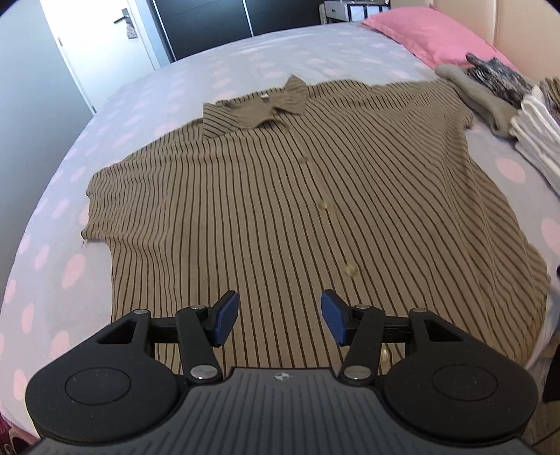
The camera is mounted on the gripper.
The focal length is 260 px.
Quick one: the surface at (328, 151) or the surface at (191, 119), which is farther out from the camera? the surface at (191, 119)
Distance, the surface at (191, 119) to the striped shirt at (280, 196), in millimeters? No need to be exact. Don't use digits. four hundred three millimetres
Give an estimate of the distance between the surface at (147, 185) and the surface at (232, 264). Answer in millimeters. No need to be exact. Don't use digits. two hundred forty-seven millimetres
